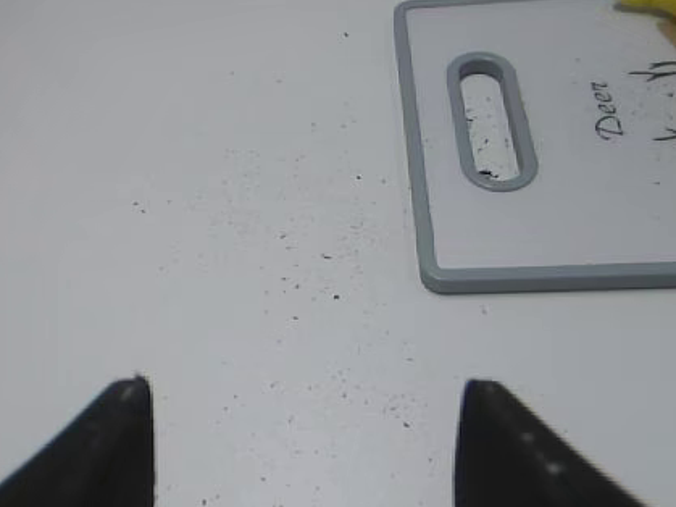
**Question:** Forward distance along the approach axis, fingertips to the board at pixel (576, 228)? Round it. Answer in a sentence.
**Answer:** The approach-axis offset between the TCP and the board at pixel (576, 228) is 0.27 meters.

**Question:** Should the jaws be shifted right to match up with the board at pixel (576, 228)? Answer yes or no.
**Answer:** yes

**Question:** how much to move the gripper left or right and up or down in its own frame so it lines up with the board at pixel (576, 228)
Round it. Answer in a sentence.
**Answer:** To line the gripper up with the board at pixel (576, 228) in its own frame, it should move 0.14 meters right and 0.07 meters down.

